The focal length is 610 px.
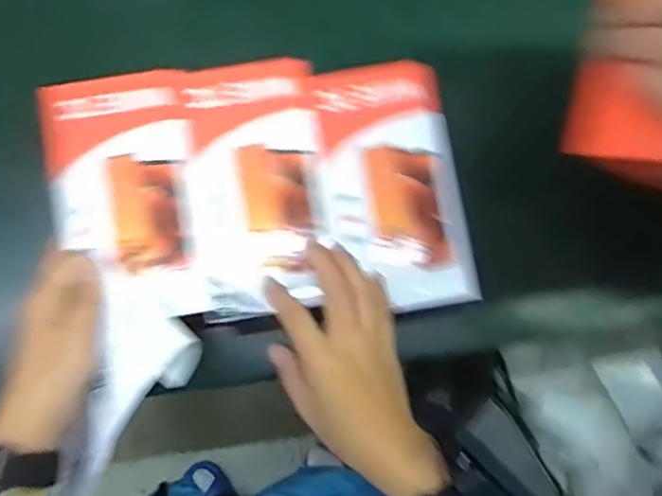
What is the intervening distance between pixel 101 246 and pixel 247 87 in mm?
152

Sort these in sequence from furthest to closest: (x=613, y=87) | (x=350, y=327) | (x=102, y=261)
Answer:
(x=102, y=261) > (x=350, y=327) > (x=613, y=87)

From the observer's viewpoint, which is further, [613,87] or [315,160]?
[315,160]

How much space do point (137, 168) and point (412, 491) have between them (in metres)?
0.285

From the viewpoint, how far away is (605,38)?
11.03 inches

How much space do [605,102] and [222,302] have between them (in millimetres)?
272

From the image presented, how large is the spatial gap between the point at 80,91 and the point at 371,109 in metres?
0.210

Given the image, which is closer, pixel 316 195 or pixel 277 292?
pixel 277 292

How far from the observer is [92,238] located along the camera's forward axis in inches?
16.81

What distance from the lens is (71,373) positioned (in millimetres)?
376

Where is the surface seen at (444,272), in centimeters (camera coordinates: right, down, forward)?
(8.0, 1.7, 42.7)

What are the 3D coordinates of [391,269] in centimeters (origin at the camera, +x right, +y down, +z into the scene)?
(4.3, 1.5, 42.7)

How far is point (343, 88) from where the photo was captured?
45.2 cm

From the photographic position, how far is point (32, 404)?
0.364 metres

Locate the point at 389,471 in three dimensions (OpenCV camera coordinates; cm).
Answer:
(3.3, 12.7, 34.3)

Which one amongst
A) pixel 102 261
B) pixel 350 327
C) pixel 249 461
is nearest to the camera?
pixel 350 327

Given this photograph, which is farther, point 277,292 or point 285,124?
point 285,124

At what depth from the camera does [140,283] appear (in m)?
0.419

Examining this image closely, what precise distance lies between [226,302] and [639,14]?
29.9 cm

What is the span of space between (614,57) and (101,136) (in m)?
0.336

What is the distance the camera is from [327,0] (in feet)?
1.824

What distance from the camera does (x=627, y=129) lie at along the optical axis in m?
0.272

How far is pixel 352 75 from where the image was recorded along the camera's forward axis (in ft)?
1.487
